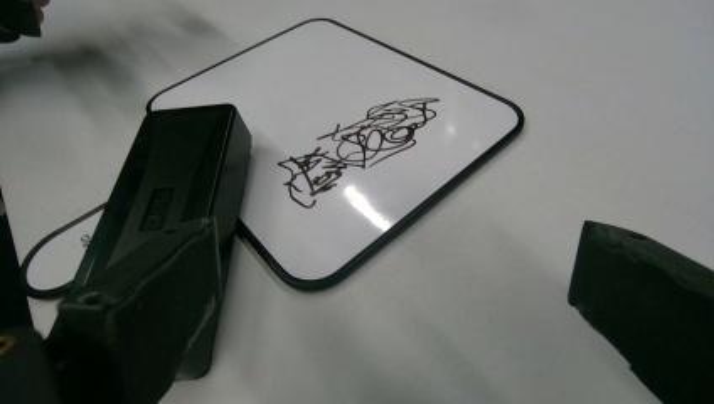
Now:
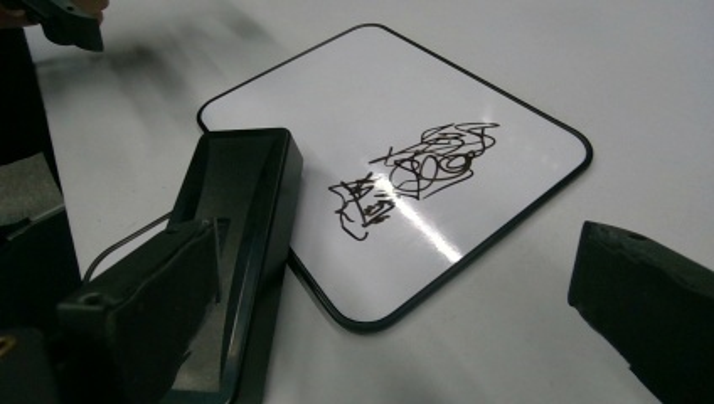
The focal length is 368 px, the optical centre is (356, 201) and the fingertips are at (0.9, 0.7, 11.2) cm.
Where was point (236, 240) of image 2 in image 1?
[180, 206]
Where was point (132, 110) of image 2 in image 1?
[77, 105]
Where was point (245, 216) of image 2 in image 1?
[189, 184]
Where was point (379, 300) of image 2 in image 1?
[326, 259]
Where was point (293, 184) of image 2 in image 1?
[242, 160]
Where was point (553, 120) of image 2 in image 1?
[488, 93]
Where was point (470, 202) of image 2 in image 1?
[413, 168]
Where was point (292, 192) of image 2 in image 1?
[241, 168]
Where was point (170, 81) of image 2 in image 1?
[118, 77]
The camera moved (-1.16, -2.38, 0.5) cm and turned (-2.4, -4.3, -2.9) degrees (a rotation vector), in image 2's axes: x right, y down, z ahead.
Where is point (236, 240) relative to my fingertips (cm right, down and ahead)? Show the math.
Match in image 1: (180, 206)
Lens distortion: small
Without the rotation = (180, 206) rotated by (2.4, 4.3, 2.9) degrees = (213, 183)
Disparity in y = 183 - 240 = -57 px
Pixels from centre = 183 - 201 = -18 px
Depth = (focal length * move down - pixels from centre * move ahead) / disparity = (368 * (-2.38) - (-18) * 0.5) / (-57) = (-875.84 - (-9)) / (-57) = -866.84 / (-57) = 15.2 cm
Right of the camera = (x - centre x) * depth / focal length = (236 - 356) * 15.2 / 368 = -5.0 cm
Down from the camera = (y - centre y) * depth / focal length = (240 - 201) * 15.2 / 368 = 1.6 cm
Offset = (right, down, depth) - fingertips = (-5.0, 1.6, 15.2) - (0.9, 0.7, 11.2) = (-5.9, 0.9, 4.0) cm
Is that point where the fingertips would close? no
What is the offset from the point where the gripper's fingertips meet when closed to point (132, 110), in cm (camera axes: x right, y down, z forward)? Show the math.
Match in image 1: (77, 105)
Lens distortion: small
Without the rotation = (77, 105) rotated by (2.4, 4.3, 2.9) degrees = (120, 81)
Disparity in y = 81 - 110 = -29 px
Pixels from centre = 81 - 201 = -120 px
Depth = (focal length * move down - pixels from centre * move ahead) / disparity = (368 * (-2.38) - (-120) * 0.5) / (-29) = (-875.84 - (-60)) / (-29) = -815.84 / (-29) = 28.1 cm
Right of the camera ≈ -17.3 cm
Down from the camera ≈ -7.1 cm
Offset = (right, down, depth) - fingertips = (-17.3, -7.1, 28.1) - (0.9, 0.7, 11.2) = (-18.2, -7.8, 16.9) cm
Is that point where the fingertips would close? no
